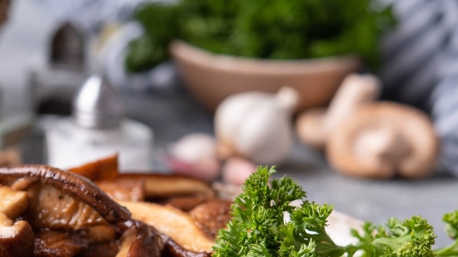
I'd like to know the width of the glass salt shaker at pixel <98, 131>. Report lengths in centimeters. Digits only.
=> 5.2
Next: the ceramic bowl at pixel <257, 76> or the glass salt shaker at pixel <98, 131>, which is closer to the camera?
=> glass salt shaker
narrower than 3 centimeters, the whole mushroom on counter at pixel <370, 133>?
=> no
Report the longest visible dimension of the whole mushroom on counter at pixel <370, 133>. Report lengths in centimeters. Digits only.
=> 7.7
I'm curious how long the ceramic bowl at pixel <257, 76> is. Report lengths in centimeters. Digits only.
=> 10.0
depth of the whole mushroom on counter at pixel <370, 133>
Report lengths in centimeters. Digits only.
=> 84.1
